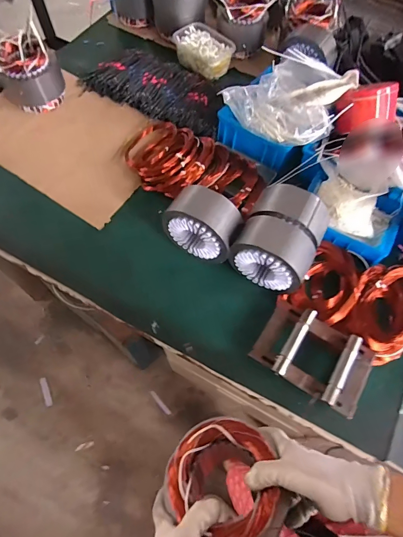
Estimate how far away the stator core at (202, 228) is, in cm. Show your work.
Edges: (163, 212), (230, 243)
True size ~ 14.7 cm
Size in pixels = sqrt((230 - 163)**2 + (243 - 212)**2) = 74 px
Focal length ~ 340 px
Distance from the camera = focal length * true size / size in pixels = 340 * 14.7 / 74 = 67.5 cm
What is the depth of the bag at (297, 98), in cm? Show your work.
Edges: (226, 88), (356, 88)
True size ~ 29.6 cm
Size in pixels = 356 - 226 = 130 px
Distance from the camera = focal length * true size / size in pixels = 340 * 29.6 / 130 = 77.4 cm
